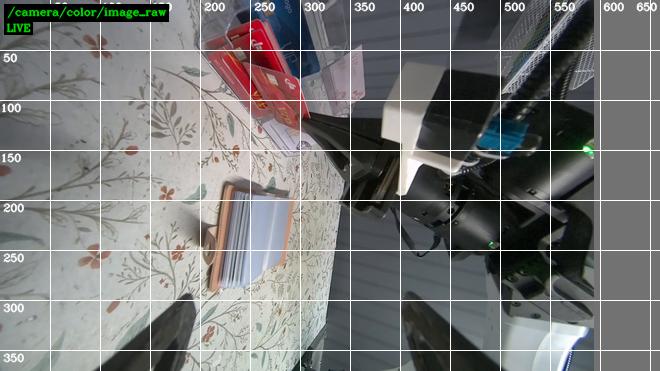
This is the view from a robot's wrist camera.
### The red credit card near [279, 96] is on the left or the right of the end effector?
left

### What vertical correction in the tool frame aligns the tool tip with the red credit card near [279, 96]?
7.0 centimetres up

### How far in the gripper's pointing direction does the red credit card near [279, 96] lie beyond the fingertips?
roughly 15.4 centimetres

